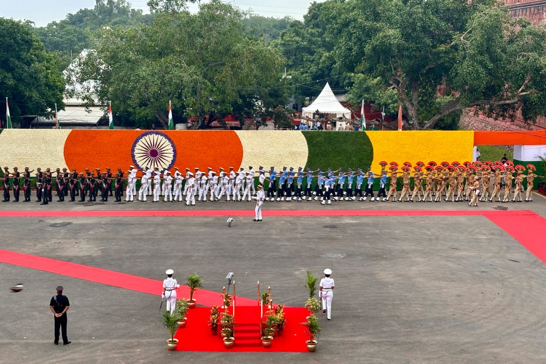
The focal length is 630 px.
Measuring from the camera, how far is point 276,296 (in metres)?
18.2

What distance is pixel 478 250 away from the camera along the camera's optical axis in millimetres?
23469

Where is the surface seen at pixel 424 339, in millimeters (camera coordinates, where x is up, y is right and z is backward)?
(-3831, 3683, -15391)

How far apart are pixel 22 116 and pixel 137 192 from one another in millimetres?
19339

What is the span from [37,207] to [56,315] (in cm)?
1705

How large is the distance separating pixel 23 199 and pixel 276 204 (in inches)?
517

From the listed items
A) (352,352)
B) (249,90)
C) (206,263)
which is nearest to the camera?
(352,352)

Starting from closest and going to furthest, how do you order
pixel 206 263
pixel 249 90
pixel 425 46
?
1. pixel 206 263
2. pixel 425 46
3. pixel 249 90

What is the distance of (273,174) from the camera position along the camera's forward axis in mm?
32719

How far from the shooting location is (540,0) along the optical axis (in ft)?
166

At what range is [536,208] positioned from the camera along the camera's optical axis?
102 ft

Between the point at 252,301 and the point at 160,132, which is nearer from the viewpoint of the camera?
the point at 252,301

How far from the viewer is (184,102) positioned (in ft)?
141

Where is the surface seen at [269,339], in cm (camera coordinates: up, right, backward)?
(-378, -9, -1514)

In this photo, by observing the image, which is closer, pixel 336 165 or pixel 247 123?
pixel 336 165

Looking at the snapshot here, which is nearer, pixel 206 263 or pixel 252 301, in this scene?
pixel 252 301

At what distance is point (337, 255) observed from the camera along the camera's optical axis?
883 inches

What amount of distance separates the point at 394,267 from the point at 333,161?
14704 millimetres

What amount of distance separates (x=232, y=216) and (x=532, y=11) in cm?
3679

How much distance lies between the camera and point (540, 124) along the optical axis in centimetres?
4672

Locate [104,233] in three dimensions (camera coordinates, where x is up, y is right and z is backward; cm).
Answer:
(-207, -684, -2559)

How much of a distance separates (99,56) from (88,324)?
3269 centimetres

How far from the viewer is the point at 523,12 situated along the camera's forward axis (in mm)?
54062
